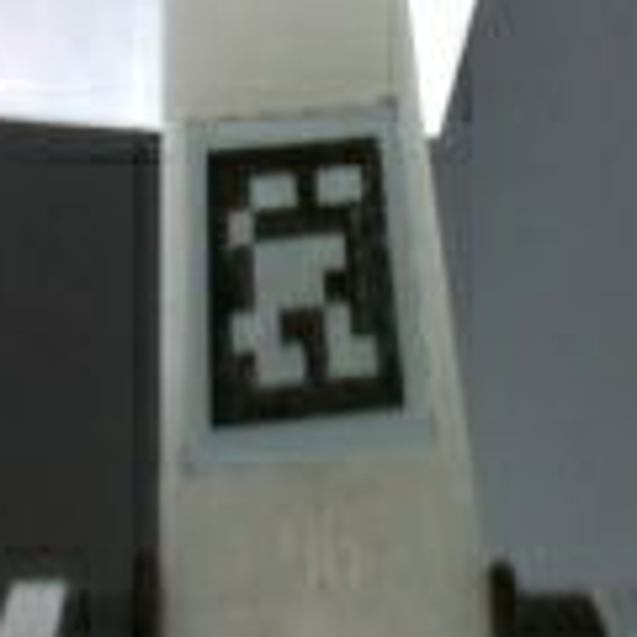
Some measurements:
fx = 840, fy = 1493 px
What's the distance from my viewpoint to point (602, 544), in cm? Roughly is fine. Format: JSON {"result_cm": 32}
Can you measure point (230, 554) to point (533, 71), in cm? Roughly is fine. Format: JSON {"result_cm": 14}
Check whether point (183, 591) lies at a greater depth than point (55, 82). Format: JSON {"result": false}
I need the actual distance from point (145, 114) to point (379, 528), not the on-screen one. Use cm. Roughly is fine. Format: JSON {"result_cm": 9}
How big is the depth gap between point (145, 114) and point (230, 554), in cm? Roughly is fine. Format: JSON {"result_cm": 8}
